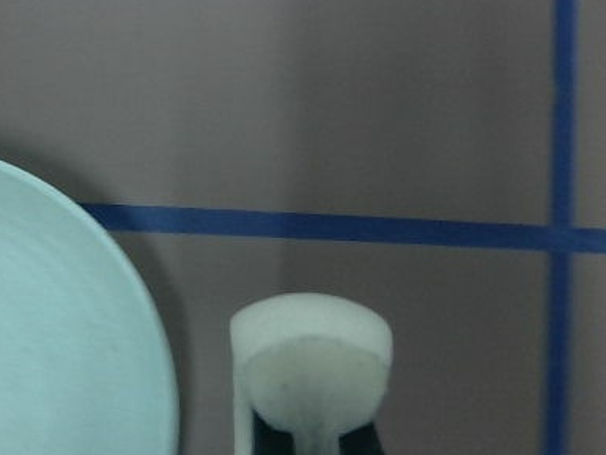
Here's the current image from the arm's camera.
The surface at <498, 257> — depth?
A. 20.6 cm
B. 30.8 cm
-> B
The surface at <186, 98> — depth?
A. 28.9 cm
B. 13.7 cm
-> A
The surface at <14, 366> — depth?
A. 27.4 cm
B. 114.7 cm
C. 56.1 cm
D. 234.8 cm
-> A
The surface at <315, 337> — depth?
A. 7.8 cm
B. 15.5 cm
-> B
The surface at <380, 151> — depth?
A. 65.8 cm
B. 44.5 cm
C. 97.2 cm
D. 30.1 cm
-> D
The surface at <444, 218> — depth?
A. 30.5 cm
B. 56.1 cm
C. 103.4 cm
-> A
